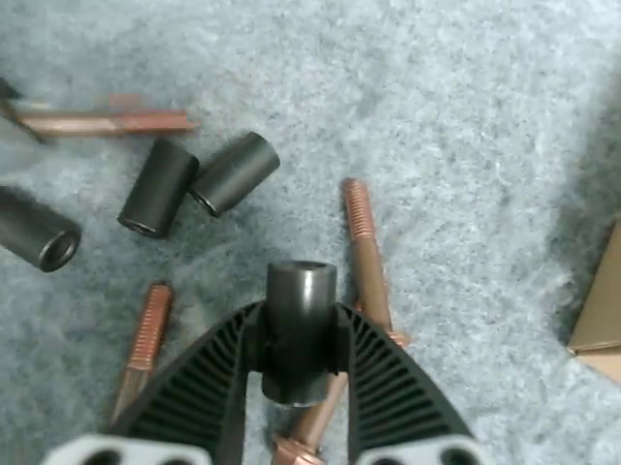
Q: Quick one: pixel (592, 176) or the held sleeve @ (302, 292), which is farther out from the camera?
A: pixel (592, 176)
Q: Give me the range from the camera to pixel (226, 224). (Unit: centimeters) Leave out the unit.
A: 17
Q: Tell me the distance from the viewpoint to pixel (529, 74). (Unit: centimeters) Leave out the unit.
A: 21
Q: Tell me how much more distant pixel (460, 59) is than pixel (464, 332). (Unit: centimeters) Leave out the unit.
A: 4
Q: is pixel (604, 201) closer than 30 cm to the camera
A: yes
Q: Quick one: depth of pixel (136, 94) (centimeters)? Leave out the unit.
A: 18
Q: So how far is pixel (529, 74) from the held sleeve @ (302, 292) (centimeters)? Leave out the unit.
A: 17
